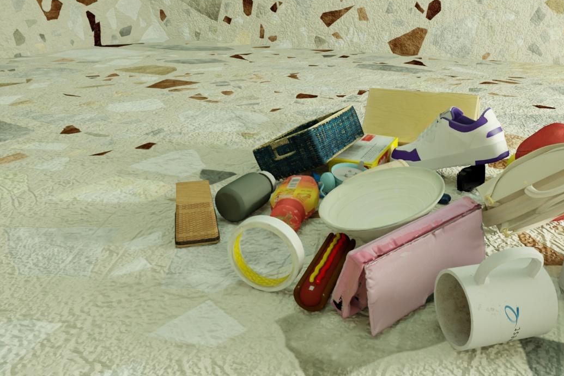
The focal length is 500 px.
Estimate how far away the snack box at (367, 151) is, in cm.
103.1
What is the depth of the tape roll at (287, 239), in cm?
59.9
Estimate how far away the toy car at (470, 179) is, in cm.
93.3
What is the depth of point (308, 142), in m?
0.93
